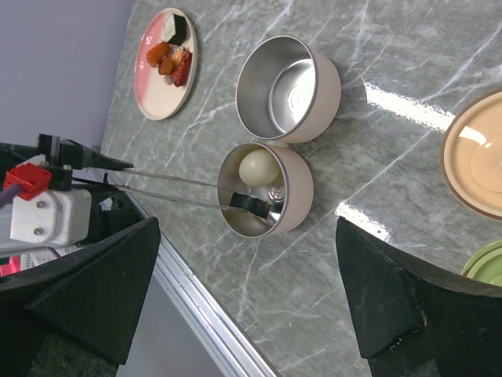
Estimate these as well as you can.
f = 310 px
The straight-line distance between the gripper tips and the plate at 471,151 is 9.2in.
The fingertips would draw level with the white ball after a forward move of 7.4in.
